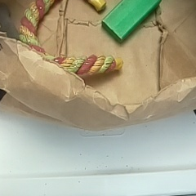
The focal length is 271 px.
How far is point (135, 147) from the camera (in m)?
0.277
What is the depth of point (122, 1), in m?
0.272
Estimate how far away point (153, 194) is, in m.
0.273
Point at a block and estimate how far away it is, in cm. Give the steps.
Pixel: (131, 10)
Endpoints: (121, 0), (142, 21)
Size in pixels = √((142 − 121)² + (21 − 0)²) = 30 px
Actual size ≈ 3.0 cm
Depth = focal length × actual size / size in pixels = 271 × 3.0 / 30 = 27.1 cm
